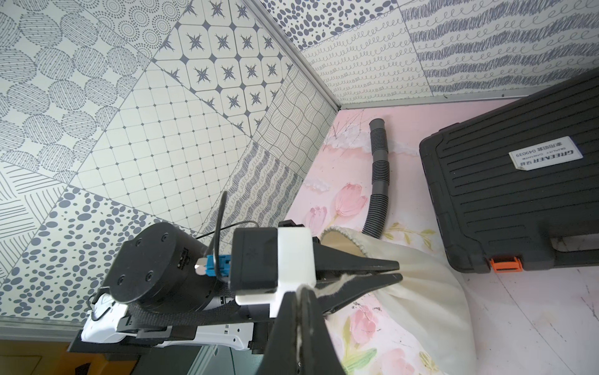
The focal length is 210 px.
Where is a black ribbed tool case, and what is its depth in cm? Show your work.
Position in the image: (502, 207)
Opposite edges: (509, 104), (518, 270)
Size in the image = sqrt((518 - 509)**2 + (270 - 104)**2) = 166 px
Real size ~ 28.3 cm
Distance = focal length * real size / size in the image = 210 * 28.3 / 166 = 35.8 cm
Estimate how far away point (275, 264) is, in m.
0.11
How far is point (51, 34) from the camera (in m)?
0.45
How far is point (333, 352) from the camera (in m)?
0.06
